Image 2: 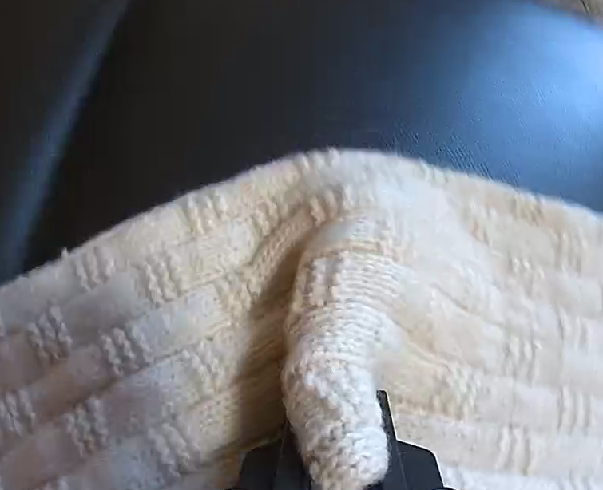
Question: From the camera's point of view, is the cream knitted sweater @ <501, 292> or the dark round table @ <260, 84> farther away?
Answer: the dark round table

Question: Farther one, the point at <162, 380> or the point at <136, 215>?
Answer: the point at <136, 215>

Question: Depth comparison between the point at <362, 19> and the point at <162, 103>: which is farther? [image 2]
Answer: the point at <362, 19>

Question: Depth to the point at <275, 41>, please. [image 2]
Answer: 22.8 centimetres

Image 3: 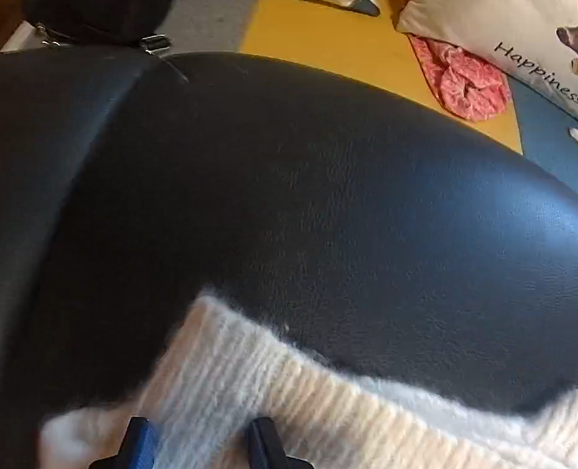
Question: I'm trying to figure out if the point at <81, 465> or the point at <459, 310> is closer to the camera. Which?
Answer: the point at <81, 465>

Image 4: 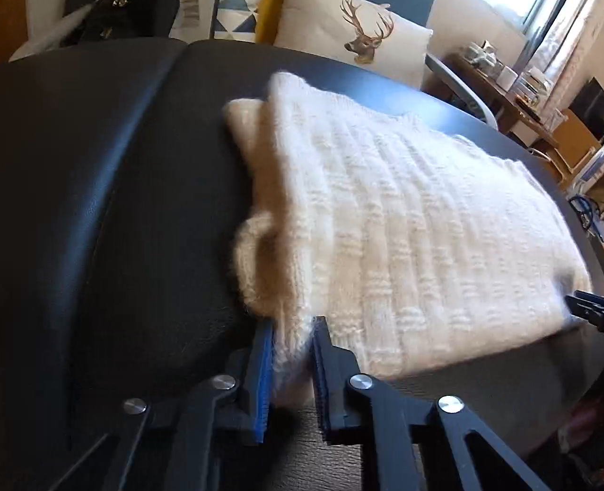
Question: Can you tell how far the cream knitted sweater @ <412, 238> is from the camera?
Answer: 16.6 centimetres

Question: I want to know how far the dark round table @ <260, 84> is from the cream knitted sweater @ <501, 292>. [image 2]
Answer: 13.5 centimetres

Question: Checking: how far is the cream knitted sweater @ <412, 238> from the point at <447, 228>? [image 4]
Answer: 3.8 centimetres

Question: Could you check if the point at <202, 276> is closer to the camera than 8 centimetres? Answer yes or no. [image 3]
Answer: no

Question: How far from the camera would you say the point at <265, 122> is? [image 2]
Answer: 19.8 centimetres

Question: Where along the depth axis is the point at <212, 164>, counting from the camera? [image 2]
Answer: 18.5 centimetres

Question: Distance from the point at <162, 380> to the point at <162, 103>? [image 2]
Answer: 12.2 centimetres

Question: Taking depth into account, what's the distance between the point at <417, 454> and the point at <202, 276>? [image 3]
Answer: 10.2 centimetres

